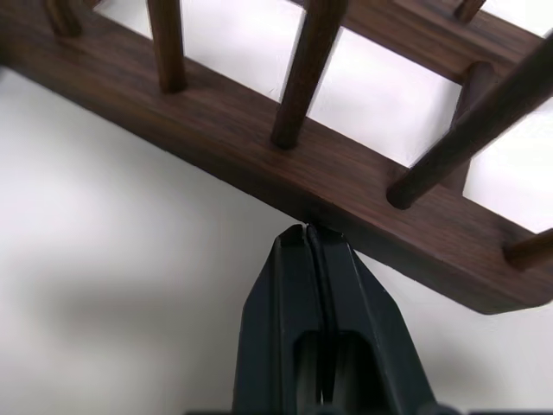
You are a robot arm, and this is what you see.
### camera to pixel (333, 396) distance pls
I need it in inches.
2.6

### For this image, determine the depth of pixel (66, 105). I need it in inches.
4.4

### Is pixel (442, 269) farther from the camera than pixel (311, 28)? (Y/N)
Y

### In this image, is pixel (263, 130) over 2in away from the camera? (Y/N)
Y

